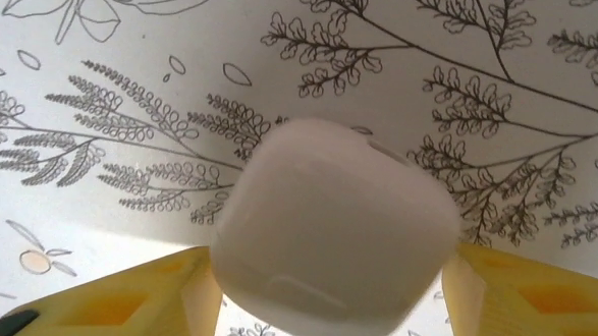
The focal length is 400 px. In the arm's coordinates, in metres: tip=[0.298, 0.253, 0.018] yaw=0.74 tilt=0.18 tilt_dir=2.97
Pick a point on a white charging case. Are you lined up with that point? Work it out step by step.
White charging case: at (337, 233)
Going straight down, the gripper lands at: (332, 263)
Gap right in the image ≈ 0.002 m
Gap up in the image ≈ 0.018 m
Image right, in the arm's axes = (cos(yaw), sin(yaw)) = (cos(0.74), sin(0.74)) = (0.738, 0.674)
Image up, in the arm's axes = (-sin(yaw), cos(yaw)) = (-0.674, 0.738)
Move = gap right × image right + gap up × image up = 0.002 × (0.738, 0.674) + 0.018 × (-0.674, 0.738) = (-0.011, 0.015) m
Goal = tip + move = (0.298, 0.253) + (-0.011, 0.015) = (0.287, 0.268) m
Length of the move = √((-0.011)² + 0.015²) = 0.019 m
Lined up (within 0.02 m)? 0.019 < 0.02, so yes
